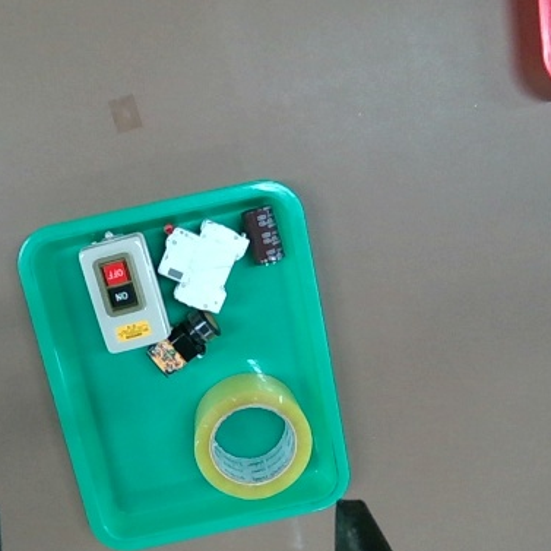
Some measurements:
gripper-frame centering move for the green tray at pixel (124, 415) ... 7.2 centimeters to the left and 9.1 centimeters down.
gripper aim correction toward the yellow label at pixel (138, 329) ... 5.1 centimeters to the left and 0.5 centimeters up.
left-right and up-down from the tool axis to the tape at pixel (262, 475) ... 6.4 centimeters to the right and 14.3 centimeters down.
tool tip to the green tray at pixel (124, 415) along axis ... 39.8 centimeters.
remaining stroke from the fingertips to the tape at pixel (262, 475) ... 37.5 centimeters.
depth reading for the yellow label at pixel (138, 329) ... 50.2 centimeters.
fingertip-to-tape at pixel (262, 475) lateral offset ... 6.4 centimeters to the right.
